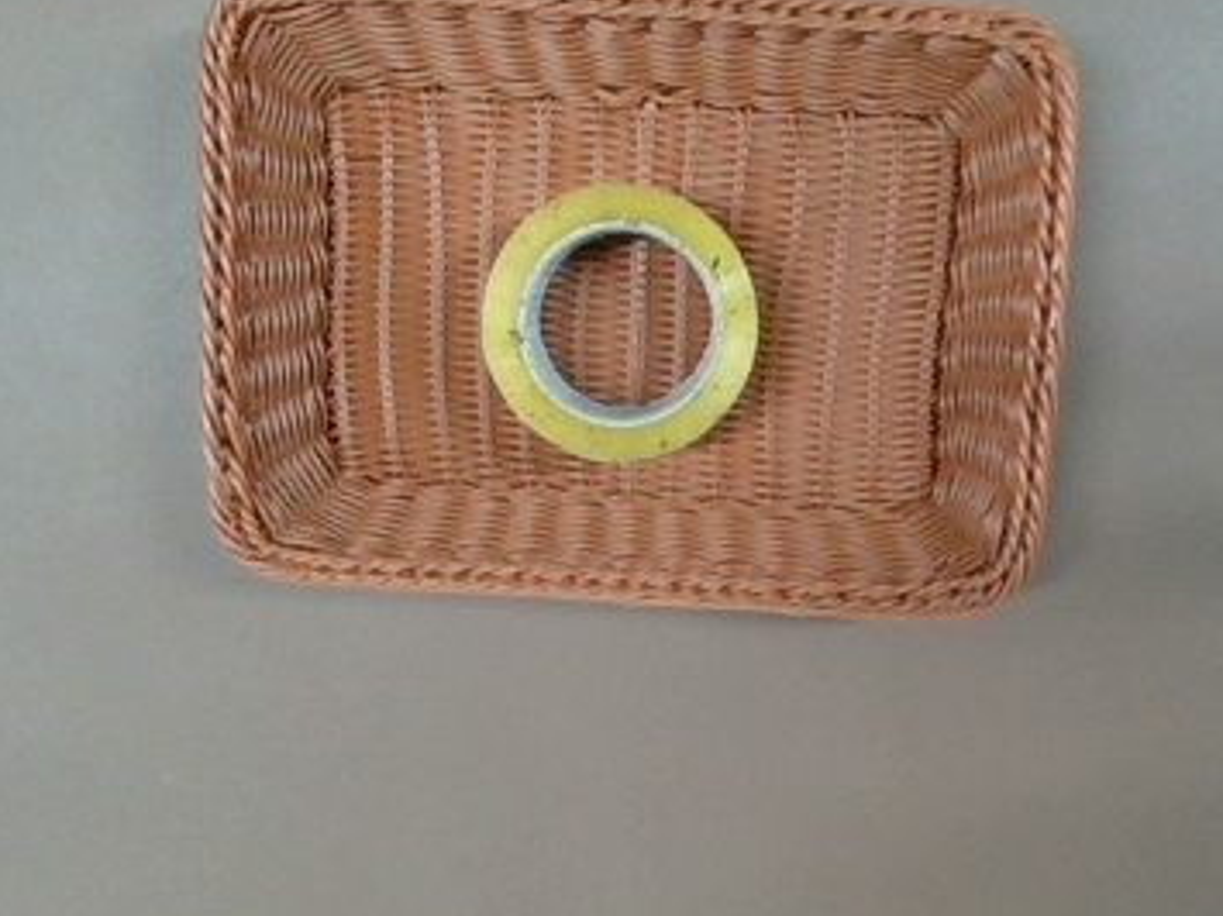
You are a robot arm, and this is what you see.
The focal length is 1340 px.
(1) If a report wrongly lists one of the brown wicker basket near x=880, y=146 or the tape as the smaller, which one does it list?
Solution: the brown wicker basket
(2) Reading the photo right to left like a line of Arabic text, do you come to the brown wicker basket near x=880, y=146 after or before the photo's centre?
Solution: before
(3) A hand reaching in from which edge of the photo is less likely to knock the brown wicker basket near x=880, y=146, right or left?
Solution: left
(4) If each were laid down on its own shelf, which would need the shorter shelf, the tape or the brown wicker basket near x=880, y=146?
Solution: the tape
